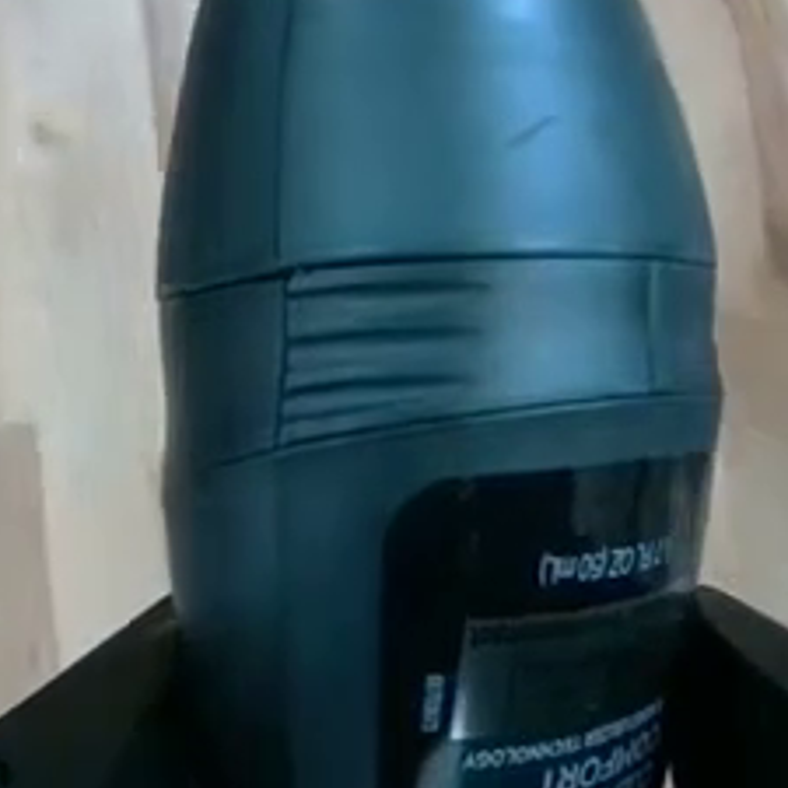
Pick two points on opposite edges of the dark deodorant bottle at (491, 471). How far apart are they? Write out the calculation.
True span ≈ 4.2 cm
Endpoints: (164, 482), (710, 464)
Apparent span = √((710 − 164)² + (482 − 464)²) = 546 px
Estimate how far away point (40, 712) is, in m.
0.079
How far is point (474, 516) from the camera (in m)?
0.078
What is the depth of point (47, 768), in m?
0.071
